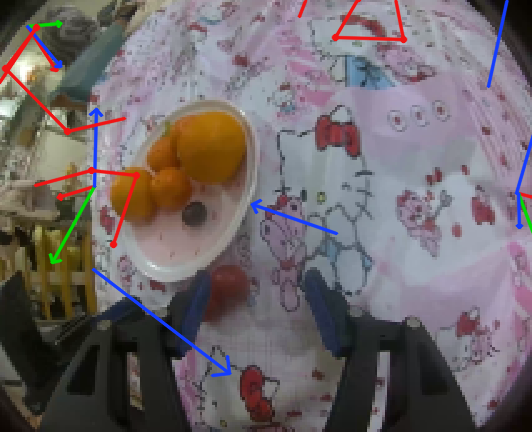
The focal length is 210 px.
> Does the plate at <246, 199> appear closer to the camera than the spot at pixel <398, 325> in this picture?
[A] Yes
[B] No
[B]
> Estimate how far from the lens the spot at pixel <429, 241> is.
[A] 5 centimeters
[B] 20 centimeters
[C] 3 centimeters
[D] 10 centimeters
[D]
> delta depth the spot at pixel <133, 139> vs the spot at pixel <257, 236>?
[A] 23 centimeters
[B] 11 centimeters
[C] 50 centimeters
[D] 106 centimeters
[B]
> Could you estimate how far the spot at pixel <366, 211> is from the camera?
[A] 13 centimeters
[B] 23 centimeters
[A]
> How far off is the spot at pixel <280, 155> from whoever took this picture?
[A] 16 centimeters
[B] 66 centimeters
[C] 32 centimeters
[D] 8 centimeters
[A]
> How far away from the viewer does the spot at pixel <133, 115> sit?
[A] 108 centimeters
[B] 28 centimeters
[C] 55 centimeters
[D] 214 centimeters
[B]
